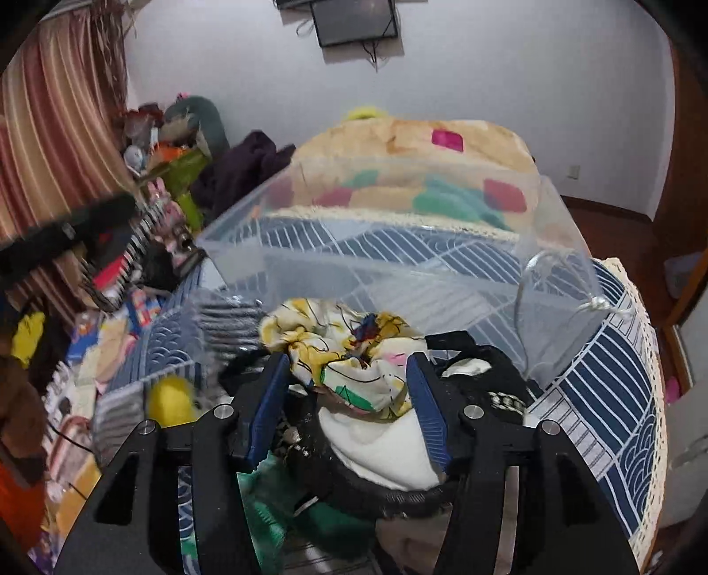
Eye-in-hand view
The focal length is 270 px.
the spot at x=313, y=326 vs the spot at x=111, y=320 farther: the spot at x=111, y=320
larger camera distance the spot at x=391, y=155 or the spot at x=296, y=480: the spot at x=391, y=155
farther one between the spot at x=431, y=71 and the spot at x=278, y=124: the spot at x=278, y=124
